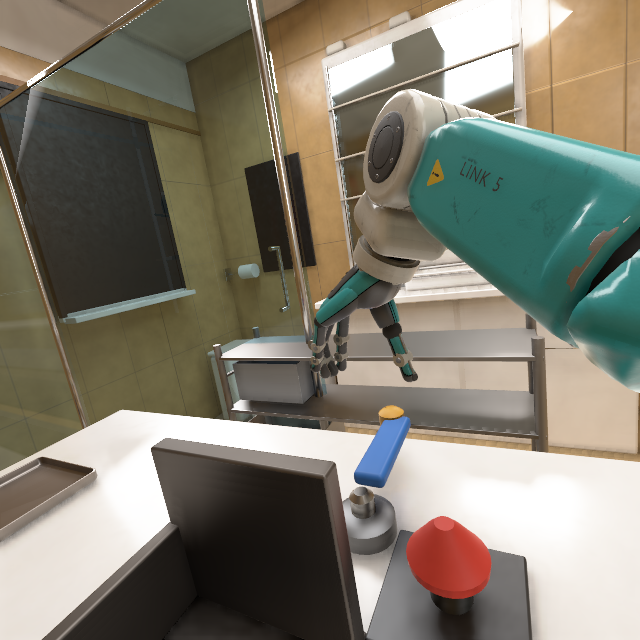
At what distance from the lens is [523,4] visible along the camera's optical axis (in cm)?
182.5

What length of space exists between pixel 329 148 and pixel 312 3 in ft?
2.786

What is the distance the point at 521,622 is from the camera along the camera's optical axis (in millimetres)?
283

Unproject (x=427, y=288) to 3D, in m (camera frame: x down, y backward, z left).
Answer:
(-0.171, -1.961, -0.585)

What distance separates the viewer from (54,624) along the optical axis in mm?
358

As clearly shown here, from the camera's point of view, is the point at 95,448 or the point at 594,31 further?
the point at 594,31

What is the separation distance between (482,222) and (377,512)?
36.8 centimetres

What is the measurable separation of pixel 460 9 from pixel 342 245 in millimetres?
1410

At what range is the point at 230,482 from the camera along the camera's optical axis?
11.40 inches

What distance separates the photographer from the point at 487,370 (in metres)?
1.889

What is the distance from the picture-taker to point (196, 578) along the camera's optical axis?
347 mm

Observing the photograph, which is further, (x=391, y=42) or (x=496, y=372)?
(x=391, y=42)

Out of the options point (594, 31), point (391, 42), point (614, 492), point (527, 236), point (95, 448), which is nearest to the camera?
point (527, 236)

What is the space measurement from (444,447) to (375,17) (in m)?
2.534

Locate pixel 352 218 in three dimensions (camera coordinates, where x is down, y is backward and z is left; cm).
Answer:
(-67.5, -239.8, -21.6)

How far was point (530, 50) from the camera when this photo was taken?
1857 mm

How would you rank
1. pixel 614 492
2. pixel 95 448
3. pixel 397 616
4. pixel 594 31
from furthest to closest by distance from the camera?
pixel 594 31
pixel 95 448
pixel 614 492
pixel 397 616

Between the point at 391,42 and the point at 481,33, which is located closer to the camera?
the point at 481,33

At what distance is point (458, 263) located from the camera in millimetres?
2162

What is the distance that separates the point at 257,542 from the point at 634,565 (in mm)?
338

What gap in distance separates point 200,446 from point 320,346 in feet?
0.463

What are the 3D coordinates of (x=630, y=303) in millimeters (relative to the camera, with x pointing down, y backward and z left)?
(-4, -81, -70)

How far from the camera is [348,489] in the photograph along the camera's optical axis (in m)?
0.485
